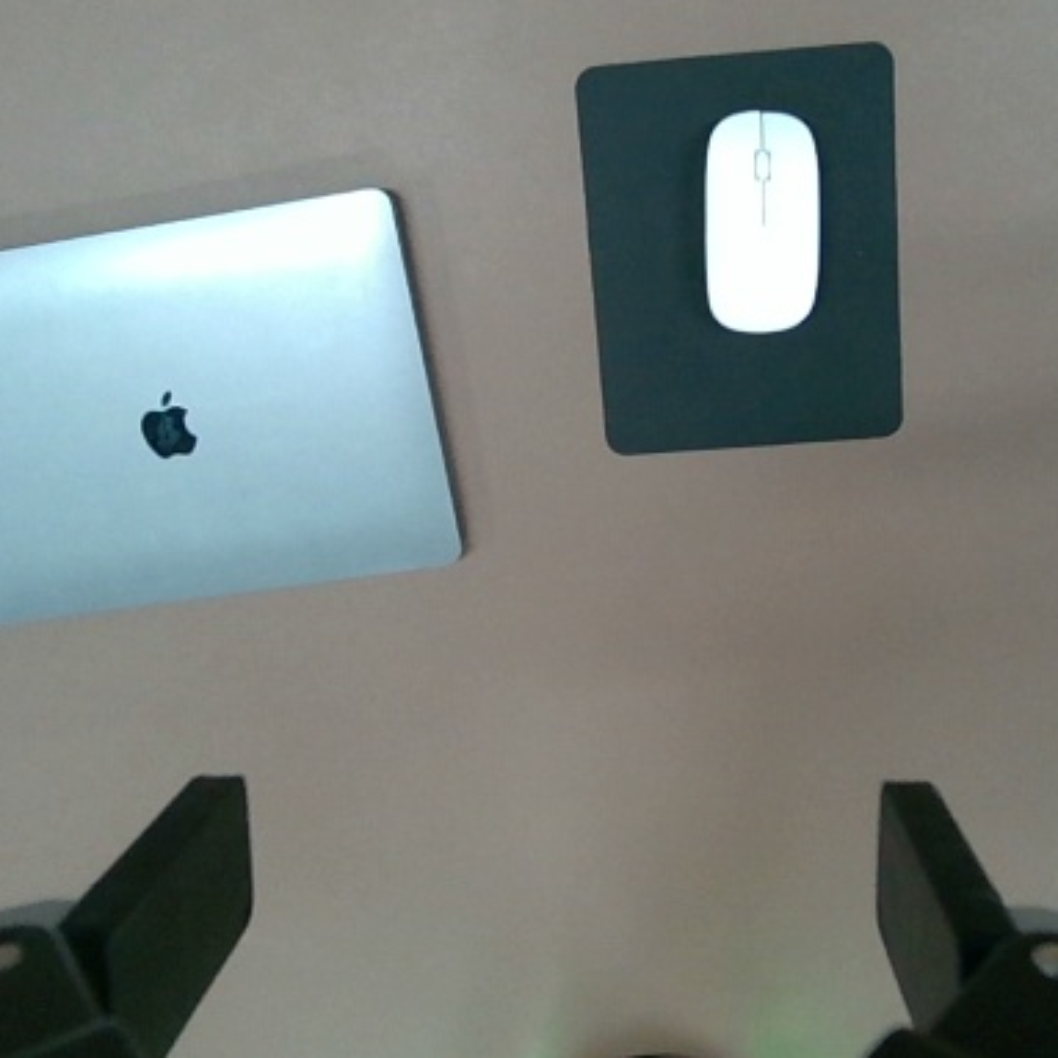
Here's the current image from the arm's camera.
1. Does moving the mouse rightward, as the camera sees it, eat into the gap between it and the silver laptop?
No.
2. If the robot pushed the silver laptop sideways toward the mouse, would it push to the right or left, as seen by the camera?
Right.
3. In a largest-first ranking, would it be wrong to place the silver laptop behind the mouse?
Yes.
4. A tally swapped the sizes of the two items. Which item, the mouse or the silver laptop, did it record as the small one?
The silver laptop.
